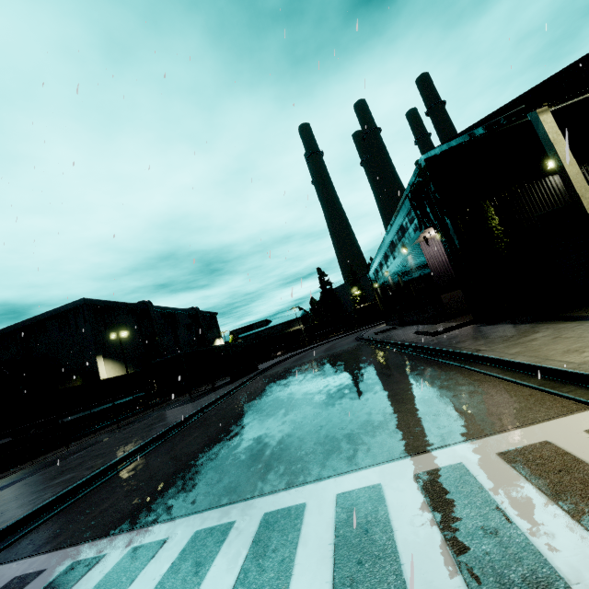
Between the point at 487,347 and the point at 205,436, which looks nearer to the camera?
the point at 487,347

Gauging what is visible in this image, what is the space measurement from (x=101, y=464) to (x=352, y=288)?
2813 inches

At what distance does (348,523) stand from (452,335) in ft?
36.9

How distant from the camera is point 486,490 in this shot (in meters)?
3.13

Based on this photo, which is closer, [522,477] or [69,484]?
[522,477]

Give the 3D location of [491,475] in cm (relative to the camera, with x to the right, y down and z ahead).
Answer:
(224, 205, 334)

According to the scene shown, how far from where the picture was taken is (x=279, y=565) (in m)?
3.02

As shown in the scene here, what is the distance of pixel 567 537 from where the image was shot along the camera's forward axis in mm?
2324

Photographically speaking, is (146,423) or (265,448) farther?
(146,423)

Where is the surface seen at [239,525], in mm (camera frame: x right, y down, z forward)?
(-744, 3131, 4000)

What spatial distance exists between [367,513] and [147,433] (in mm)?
12980

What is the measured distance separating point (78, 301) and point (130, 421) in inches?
904

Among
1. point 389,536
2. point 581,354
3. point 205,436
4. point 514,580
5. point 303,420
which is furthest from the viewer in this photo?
point 205,436

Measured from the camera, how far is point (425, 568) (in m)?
2.46

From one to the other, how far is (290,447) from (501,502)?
4191 millimetres

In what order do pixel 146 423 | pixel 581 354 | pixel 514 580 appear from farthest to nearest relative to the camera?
pixel 146 423 → pixel 581 354 → pixel 514 580

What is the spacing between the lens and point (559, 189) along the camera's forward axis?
40.2 ft

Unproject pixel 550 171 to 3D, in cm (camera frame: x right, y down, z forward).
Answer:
(1076, -516, 1237)

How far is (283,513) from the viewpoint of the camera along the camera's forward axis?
3941 mm

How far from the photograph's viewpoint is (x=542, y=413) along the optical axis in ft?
14.1

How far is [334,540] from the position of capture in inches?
123

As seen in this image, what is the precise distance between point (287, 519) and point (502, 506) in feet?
8.01

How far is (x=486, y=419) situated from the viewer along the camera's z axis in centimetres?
469
